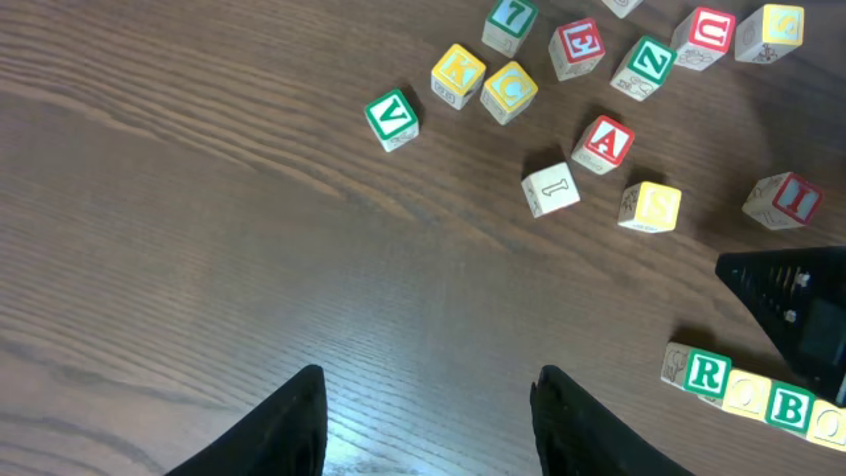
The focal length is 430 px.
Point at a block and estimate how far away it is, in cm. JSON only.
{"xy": [783, 202], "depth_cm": 30.6}
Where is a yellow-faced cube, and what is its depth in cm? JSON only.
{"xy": [459, 68], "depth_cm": 31.5}
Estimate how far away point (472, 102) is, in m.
0.344
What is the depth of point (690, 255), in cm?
33.4
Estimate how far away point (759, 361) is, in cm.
32.8
